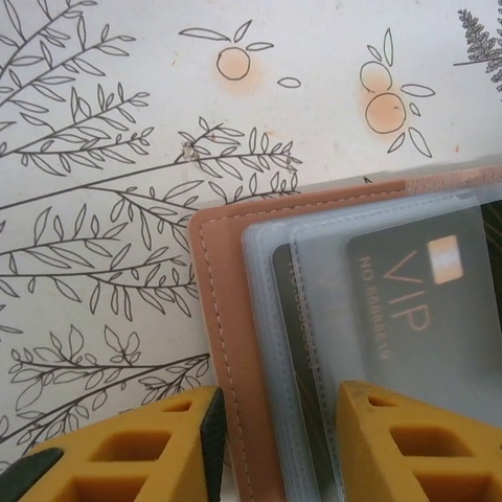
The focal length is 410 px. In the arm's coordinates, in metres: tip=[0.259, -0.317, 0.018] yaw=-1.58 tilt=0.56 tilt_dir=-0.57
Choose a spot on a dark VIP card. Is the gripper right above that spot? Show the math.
Dark VIP card: at (287, 284)
Going straight down, the gripper lands at: (280, 404)
Offset right in the picture ~ 0.002 m
Offset up in the picture ~ 0.027 m
Picture right, in the arm's axes = (cos(yaw), sin(yaw)) = (cos(-1.58), sin(-1.58)) = (-0.009, -1.000)
Picture up, in the arm's axes = (-sin(yaw), cos(yaw)) = (1.000, -0.009)
Move = offset right * picture right + offset up * picture up = 0.002 * (-0.009, -1.000) + 0.027 * (1.000, -0.009) = (0.027, -0.002) m
Goal = tip + move = (0.259, -0.317) + (0.027, -0.002) = (0.286, -0.319) m
Length of the move = sqrt(0.027**2 + (-0.002)**2) = 0.027 m
Lined up (within 0.02 m)? 0.027 >= 0.02, so no
